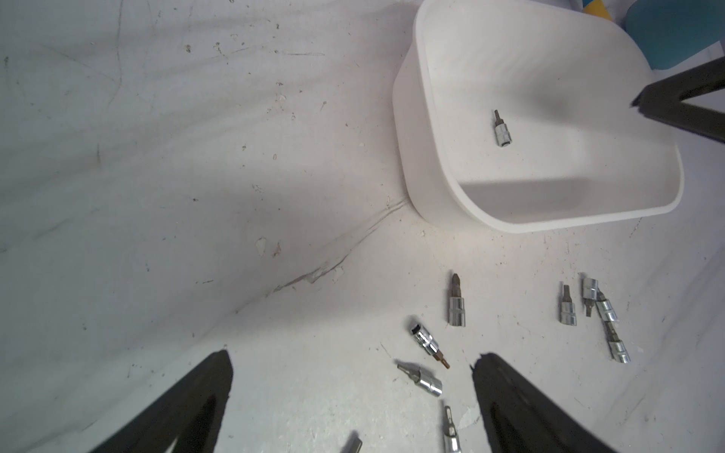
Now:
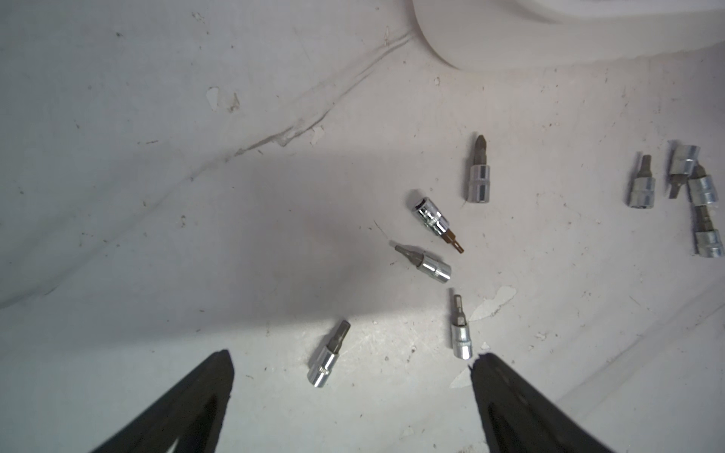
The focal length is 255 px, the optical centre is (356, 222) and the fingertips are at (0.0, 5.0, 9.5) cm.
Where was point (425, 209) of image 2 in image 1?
[420, 334]
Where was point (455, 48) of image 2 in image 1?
[432, 213]
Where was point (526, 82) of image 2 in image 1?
[482, 233]
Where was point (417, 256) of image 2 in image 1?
[414, 374]
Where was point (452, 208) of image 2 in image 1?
[438, 330]
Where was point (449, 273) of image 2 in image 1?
[440, 388]
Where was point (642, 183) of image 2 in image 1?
[567, 306]
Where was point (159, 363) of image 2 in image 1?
out of view
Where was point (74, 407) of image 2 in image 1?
out of view
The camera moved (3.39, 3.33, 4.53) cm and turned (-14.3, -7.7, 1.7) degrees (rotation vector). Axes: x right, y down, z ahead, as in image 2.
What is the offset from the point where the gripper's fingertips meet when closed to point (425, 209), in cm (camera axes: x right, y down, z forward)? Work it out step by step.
Match in image 1: (420, 334)
Lens distortion: small, but non-square pixels can throw off triangulation
Depth by eye ≈ 14.1 cm
Right of the camera = (x - centre x) * depth / focal length = (425 - 356) * 14.1 / 255 = 3.8 cm
Down from the camera = (y - centre y) * depth / focal length = (209 - 222) * 14.1 / 255 = -0.7 cm
Offset = (right, down, depth) - fingertips = (3.8, -0.7, 14.1) - (0.0, 5.0, 9.5) = (3.8, -5.7, 4.6) cm
Is that point where the fingertips would close? no
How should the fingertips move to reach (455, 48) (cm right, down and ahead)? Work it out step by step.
Match in image 1: (432, 213)
Lens distortion: small, but non-square pixels can throw off triangulation
Depth by eye ≈ 12.7 cm
Right of the camera ≈ 4.9 cm
Down from the camera ≈ -8.1 cm
Offset = (right, down, depth) - fingertips = (4.9, -8.1, 12.7) - (0.0, 5.0, 9.5) = (4.9, -13.1, 3.2) cm
Is that point where the fingertips would close? no
